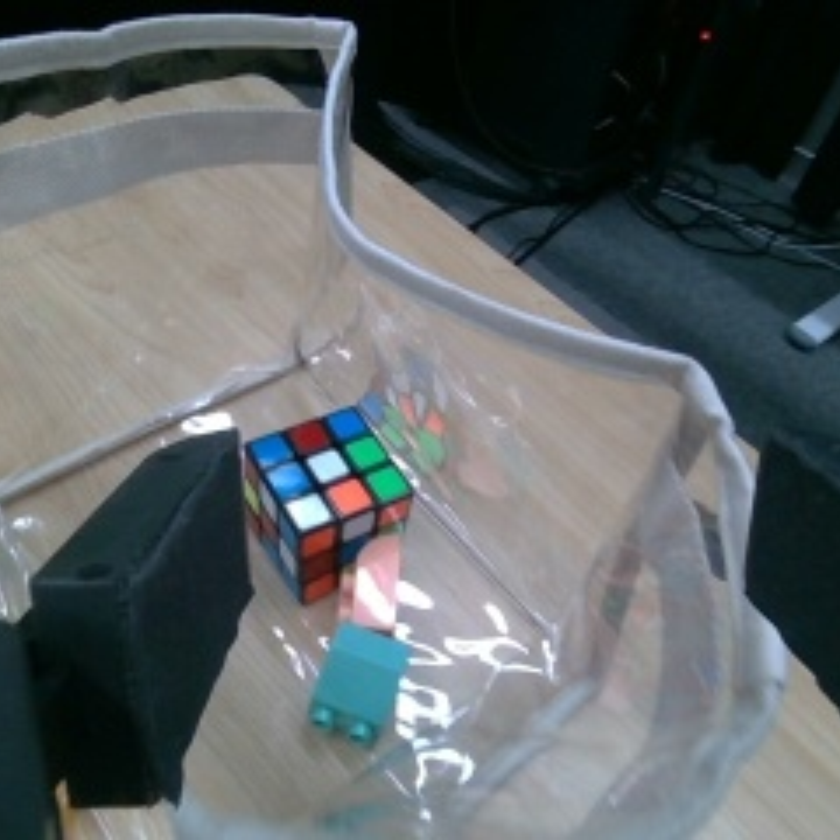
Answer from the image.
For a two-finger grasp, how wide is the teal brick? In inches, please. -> I'd say 1.3 inches.
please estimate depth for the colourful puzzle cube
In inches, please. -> Roughly 12.6 inches from the viewpoint.
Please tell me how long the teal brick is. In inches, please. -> Looks like 1.8 inches.
